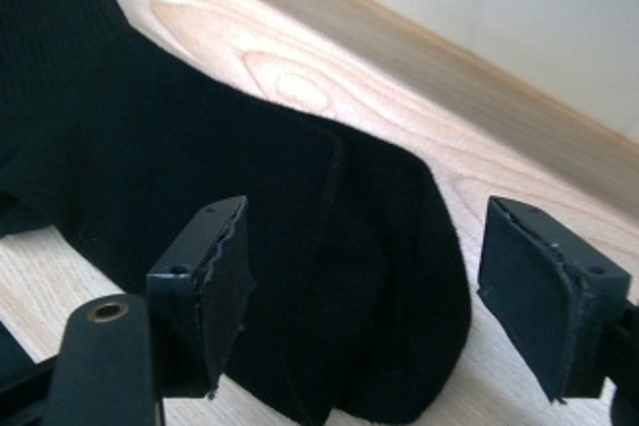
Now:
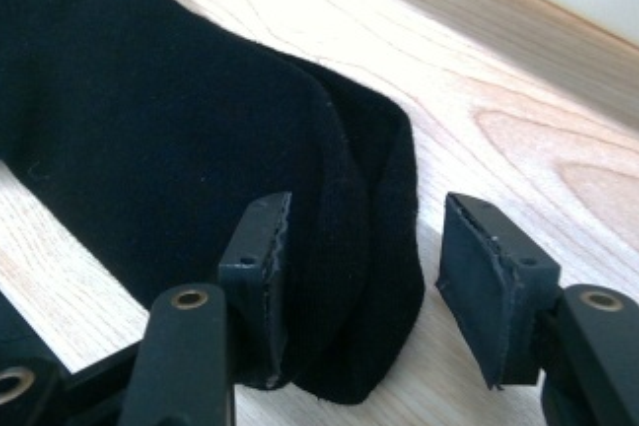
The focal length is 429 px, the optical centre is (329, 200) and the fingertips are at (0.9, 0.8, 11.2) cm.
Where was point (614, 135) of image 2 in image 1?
[575, 200]
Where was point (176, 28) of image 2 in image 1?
[203, 95]
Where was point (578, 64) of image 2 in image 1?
[543, 135]
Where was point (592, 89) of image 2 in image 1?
[555, 158]
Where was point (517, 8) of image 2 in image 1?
[489, 83]
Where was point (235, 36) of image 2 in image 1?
[258, 100]
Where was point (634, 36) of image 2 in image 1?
[590, 113]
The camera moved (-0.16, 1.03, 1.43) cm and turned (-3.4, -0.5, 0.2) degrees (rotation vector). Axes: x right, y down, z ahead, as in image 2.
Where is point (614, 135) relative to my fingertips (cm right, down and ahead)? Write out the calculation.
Match in image 1: (575, 200)
Lens distortion: small
Without the rotation = (575, 200) rotated by (3.4, 0.5, -0.2) degrees = (580, 174)
Shift in y = 174 - 135 = 39 px
Pixels from centre = 174 - 200 = -26 px
Depth = (focal length * move down - pixels from centre * move ahead) / shift = (429 * 1.03 - (-26) * 1.43) / 39 = (441.87 - (-37.18)) / 39 = 479.05 / 39 = 12.3 cm
Right of the camera = (x - centre x) * depth / focal length = (614 - 329) * 12.3 / 429 = 8.2 cm
Down from the camera = (y - centre y) * depth / focal length = (135 - 200) * 12.3 / 429 = -1.9 cm
From the fingertips = (right, down, depth) - fingertips = (8.2, -1.9, 12.3) - (0.9, 0.8, 11.2) = (7.3, -2.7, 1.1) cm
Between the fingers? no
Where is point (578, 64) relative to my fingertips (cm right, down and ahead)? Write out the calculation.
Match in image 1: (543, 135)
Lens distortion: small
Without the rotation = (543, 135) rotated by (3.4, 0.5, -0.2) degrees = (550, 108)
Shift in y = 108 - 64 = 44 px
Pixels from centre = 108 - 200 = -92 px
Depth = (focal length * move down - pixels from centre * move ahead) / shift = (429 * 1.03 - (-92) * 1.43) / 44 = (441.87 - (-131.56)) / 44 = 573.43 / 44 = 13.0 cm
Right of the camera = (x - centre x) * depth / focal length = (578 - 329) * 13.0 / 429 = 7.5 cm
Down from the camera = (y - centre y) * depth / focal length = (64 - 200) * 13.0 / 429 = -4.1 cm
From the fingertips = (right, down, depth) - fingertips = (7.5, -4.1, 13.0) - (0.9, 0.8, 11.2) = (6.6, -4.9, 1.8) cm
Between the fingers? no
